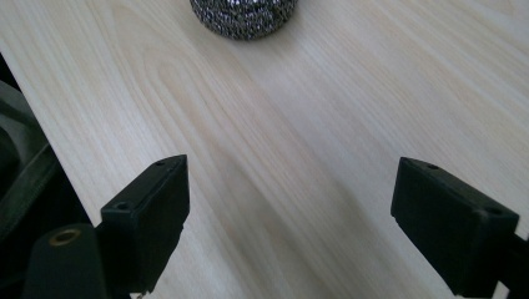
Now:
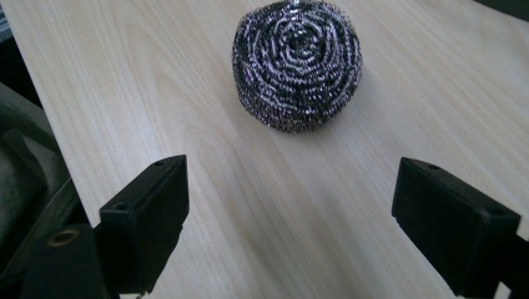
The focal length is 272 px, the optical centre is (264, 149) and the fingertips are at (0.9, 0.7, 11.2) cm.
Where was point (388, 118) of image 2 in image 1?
[342, 21]
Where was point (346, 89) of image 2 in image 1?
out of view
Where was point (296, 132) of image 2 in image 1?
[252, 40]
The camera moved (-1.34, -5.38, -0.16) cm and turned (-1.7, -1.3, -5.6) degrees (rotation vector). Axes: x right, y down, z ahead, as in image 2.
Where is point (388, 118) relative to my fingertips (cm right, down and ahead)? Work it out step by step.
In image 1: (342, 21)
Lens distortion: small
With the camera's turn undone = (342, 21) rotated by (1.7, 1.3, 5.6) degrees = (363, 19)
Parallax in y = 19 - 118 = -99 px
Pixels from centre = 19 - 149 = -130 px
Depth = (focal length * move down - pixels from centre * move ahead) / parallax = (272 * (-5.38) - (-130) * (-0.16)) / (-99) = (-1463.36 - 20.8) / (-99) = -1484.16 / (-99) = 15.0 cm
Right of the camera = (x - centre x) * depth / focal length = (388 - 264) * 15.0 / 272 = 6.8 cm
Down from the camera = (y - centre y) * depth / focal length = (118 - 149) * 15.0 / 272 = -1.7 cm
Offset = (right, down, depth) - fingertips = (6.8, -1.7, 15.0) - (0.9, 0.7, 11.2) = (5.9, -2.4, 3.8) cm
Would the fingertips close on that exact spot? no
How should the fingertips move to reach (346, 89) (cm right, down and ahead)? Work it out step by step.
In image 1: out of view, so can't triangulate
Estimated depth ~ 11.8 cm
Right of the camera = (x - centre x) * depth / focal length = (346 - 264) * 11.8 / 272 = 3.6 cm
Down from the camera = (y - centre y) * depth / focal length = (89 - 149) * 11.8 / 272 = -2.6 cm
Offset = (right, down, depth) - fingertips = (3.6, -2.6, 11.8) - (0.9, 0.7, 11.2) = (2.7, -3.3, 0.6) cm
Would the fingertips close on that exact spot? no
